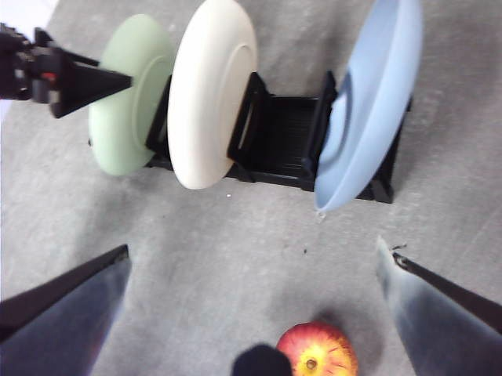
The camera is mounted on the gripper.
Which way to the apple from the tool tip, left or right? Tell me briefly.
It's right for the apple.
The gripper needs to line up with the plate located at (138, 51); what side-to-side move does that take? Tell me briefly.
13.0 cm to the left to line up with the plate located at (138, 51).
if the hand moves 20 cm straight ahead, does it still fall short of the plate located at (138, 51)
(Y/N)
Y
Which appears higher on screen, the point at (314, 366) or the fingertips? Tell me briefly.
In the image, the fingertips appear higher than the point at (314, 366).
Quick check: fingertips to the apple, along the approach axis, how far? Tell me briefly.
About 11.1 cm along the axis.
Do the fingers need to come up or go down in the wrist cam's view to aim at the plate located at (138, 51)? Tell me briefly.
Head up to aim at the plate located at (138, 51).
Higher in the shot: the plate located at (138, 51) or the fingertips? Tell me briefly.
The plate located at (138, 51) is higher in the shot.
